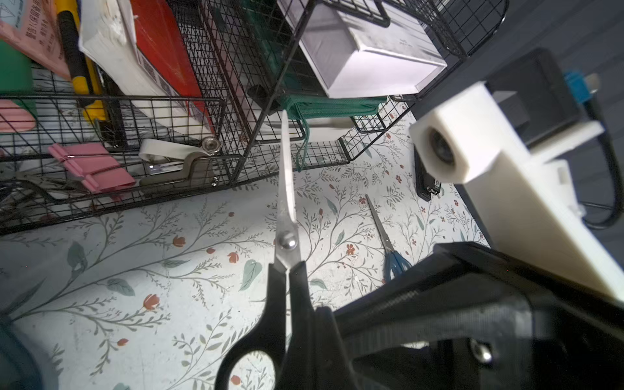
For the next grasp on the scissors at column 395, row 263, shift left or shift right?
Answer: right
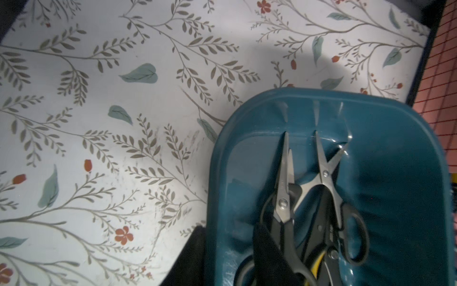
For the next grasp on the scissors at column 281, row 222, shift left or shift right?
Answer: right
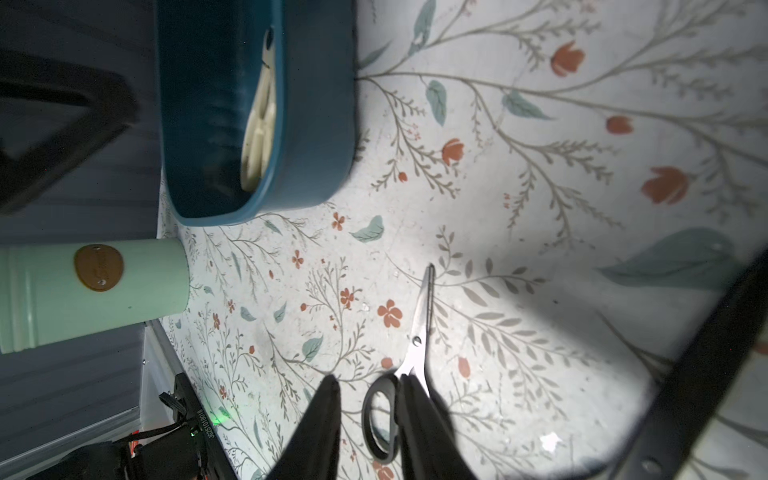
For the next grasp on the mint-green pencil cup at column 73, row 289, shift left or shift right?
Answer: left
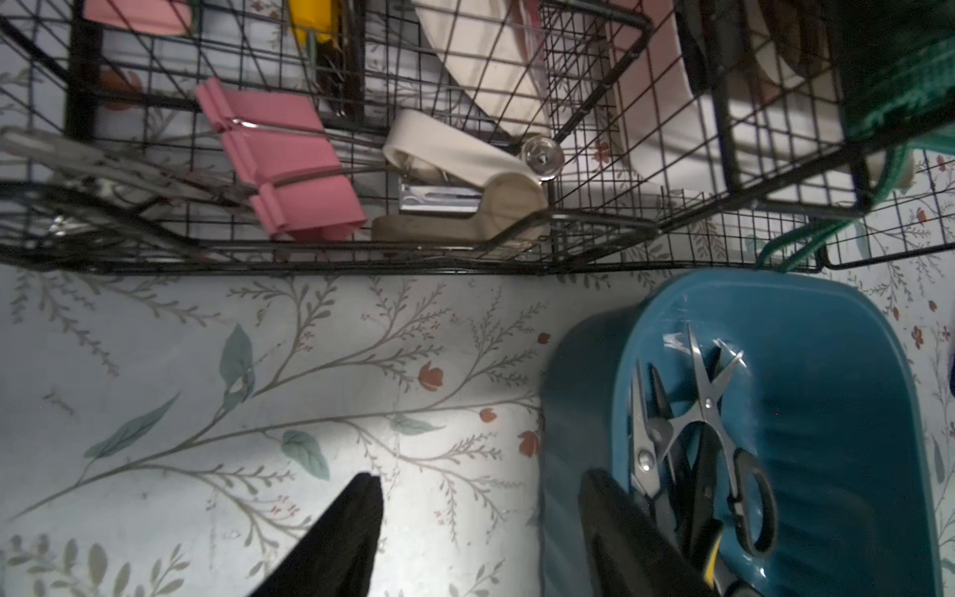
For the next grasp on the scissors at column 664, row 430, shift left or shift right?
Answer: right
